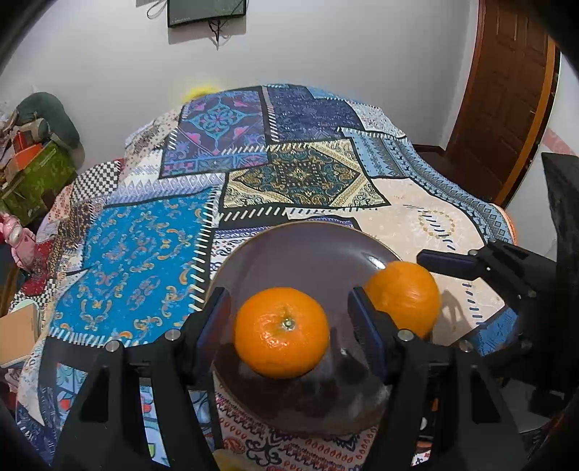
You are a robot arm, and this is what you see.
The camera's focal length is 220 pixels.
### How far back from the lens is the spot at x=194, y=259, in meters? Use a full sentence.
The camera is separated from the spot at x=194, y=259 by 0.203 m.

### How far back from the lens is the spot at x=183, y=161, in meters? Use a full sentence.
The camera is separated from the spot at x=183, y=161 by 0.355 m.

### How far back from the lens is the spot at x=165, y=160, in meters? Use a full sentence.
The camera is separated from the spot at x=165, y=160 by 0.348 m.

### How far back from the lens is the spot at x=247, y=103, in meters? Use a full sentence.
The camera is separated from the spot at x=247, y=103 by 0.422 m.

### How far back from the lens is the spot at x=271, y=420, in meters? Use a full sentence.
The camera is separated from the spot at x=271, y=420 by 0.106 m.

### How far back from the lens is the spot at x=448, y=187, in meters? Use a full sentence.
The camera is separated from the spot at x=448, y=187 by 0.329 m.

